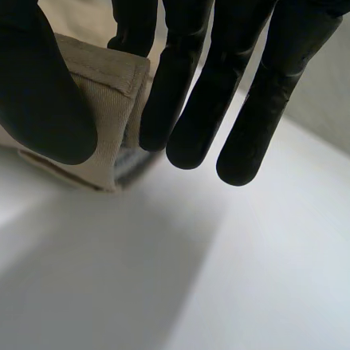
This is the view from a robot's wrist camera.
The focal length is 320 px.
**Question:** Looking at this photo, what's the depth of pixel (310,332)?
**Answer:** Measured from the camera, pixel (310,332) is 0.284 m away.

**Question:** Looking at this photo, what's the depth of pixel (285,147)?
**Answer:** Measured from the camera, pixel (285,147) is 0.476 m away.

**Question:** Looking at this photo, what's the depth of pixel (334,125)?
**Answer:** Measured from the camera, pixel (334,125) is 0.574 m away.

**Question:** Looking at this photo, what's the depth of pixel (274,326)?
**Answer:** Measured from the camera, pixel (274,326) is 0.270 m away.

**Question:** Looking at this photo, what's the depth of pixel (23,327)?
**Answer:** Measured from the camera, pixel (23,327) is 0.188 m away.

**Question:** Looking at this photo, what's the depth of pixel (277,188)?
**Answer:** Measured from the camera, pixel (277,188) is 0.396 m away.

